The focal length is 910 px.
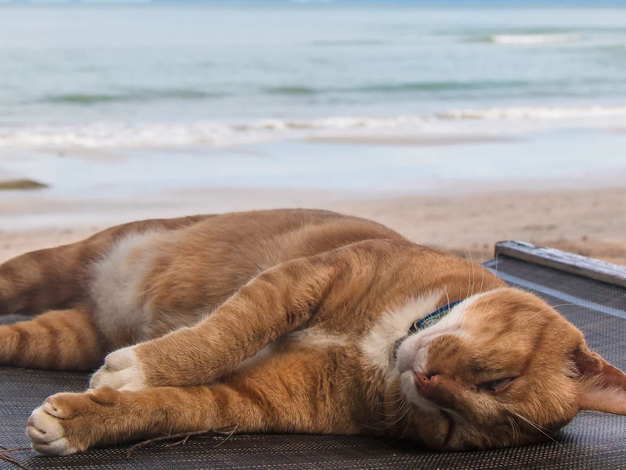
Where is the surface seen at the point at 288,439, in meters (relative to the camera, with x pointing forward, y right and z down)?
(2.40, -0.07, 0.54)

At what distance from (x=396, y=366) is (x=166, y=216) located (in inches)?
229

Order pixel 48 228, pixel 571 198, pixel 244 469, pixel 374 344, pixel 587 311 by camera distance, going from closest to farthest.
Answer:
1. pixel 244 469
2. pixel 374 344
3. pixel 587 311
4. pixel 48 228
5. pixel 571 198

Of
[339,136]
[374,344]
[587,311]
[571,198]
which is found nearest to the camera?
[374,344]

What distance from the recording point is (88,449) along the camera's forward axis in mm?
2159

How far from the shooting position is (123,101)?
711 inches

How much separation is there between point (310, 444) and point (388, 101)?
17787 millimetres

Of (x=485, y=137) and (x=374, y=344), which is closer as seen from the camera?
(x=374, y=344)

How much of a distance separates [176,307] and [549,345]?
1159mm

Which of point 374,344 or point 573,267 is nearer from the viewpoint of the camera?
point 374,344

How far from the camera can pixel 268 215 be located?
3238 mm

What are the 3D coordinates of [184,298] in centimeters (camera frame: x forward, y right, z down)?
(292, -42, 20)

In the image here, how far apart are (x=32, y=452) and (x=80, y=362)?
0.88 m

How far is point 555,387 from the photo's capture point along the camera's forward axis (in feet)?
7.80

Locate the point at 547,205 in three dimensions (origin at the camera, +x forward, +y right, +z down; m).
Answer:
(9.42, 2.36, -0.30)

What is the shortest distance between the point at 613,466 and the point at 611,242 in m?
5.58

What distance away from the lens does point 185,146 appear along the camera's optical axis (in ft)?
42.7

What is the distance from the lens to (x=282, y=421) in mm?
2423

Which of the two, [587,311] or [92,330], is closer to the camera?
[92,330]

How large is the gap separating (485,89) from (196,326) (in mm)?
20645

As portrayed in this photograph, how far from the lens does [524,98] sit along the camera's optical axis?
20.9 metres

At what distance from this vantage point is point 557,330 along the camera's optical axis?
2.48 m

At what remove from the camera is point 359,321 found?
2.58m
